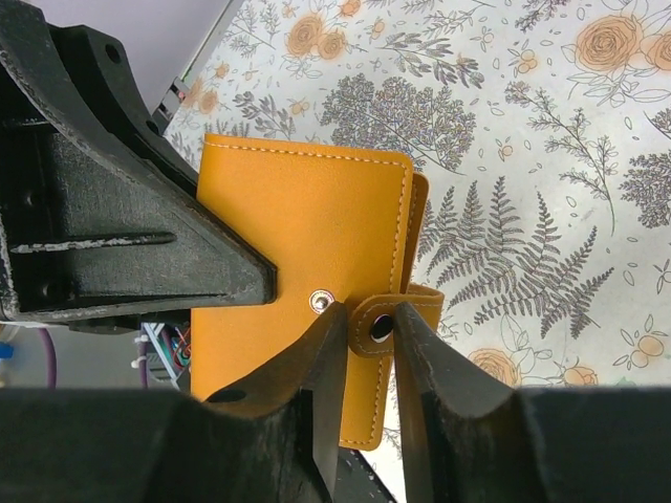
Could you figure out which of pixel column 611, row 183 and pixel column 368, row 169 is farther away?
Pixel column 611, row 183.
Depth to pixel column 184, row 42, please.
Pixel column 184, row 42 sits about 60.7 centimeters away.
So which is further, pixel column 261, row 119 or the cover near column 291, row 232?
Pixel column 261, row 119, I'd say.
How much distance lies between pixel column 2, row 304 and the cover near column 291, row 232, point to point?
The distance is about 9.3 centimeters.
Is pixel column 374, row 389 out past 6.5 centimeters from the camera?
yes
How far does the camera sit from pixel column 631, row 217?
Pixel column 631, row 217 sits about 26.2 centimeters away.
